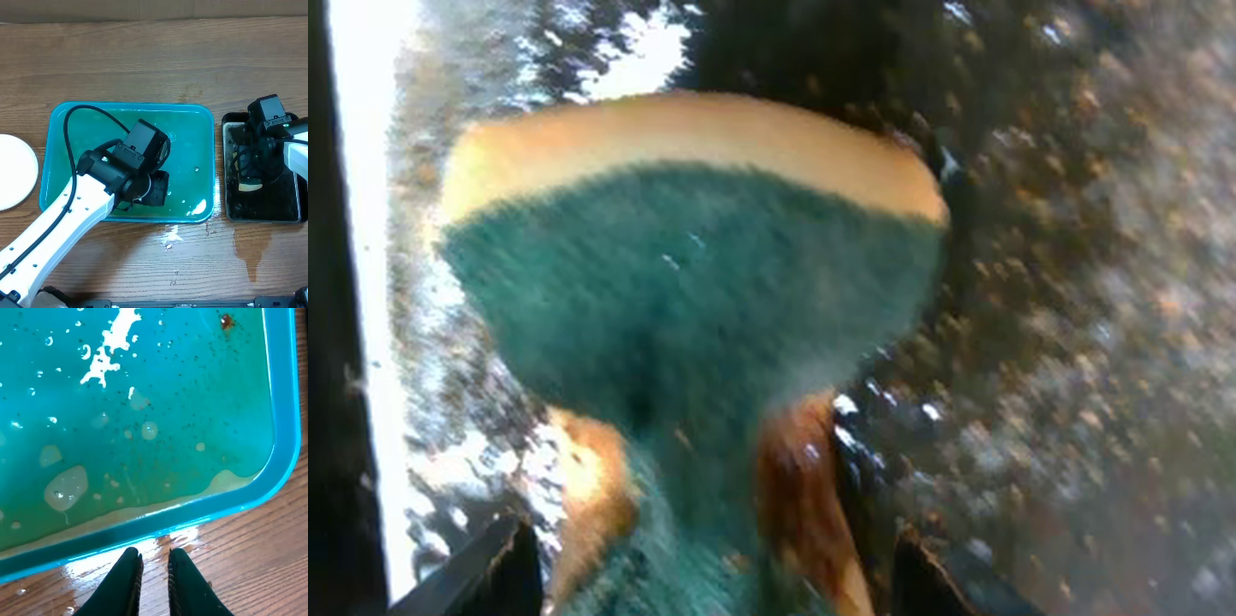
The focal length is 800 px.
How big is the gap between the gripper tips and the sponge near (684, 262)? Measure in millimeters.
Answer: 39mm
